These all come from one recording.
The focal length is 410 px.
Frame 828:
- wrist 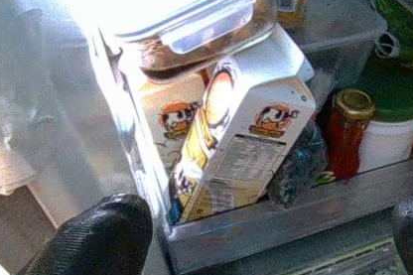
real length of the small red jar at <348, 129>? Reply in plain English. around 0.095 m
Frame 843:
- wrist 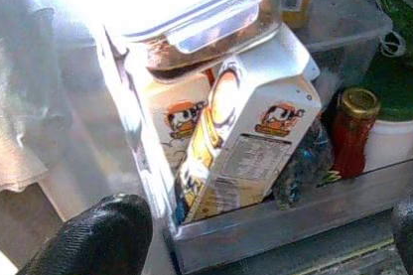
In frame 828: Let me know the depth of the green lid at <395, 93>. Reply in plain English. Maybe 0.410 m.
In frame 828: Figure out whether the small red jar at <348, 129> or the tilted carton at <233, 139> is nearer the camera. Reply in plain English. Should be the tilted carton.
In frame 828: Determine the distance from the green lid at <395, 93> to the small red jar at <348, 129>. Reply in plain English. Close to 0.069 m.
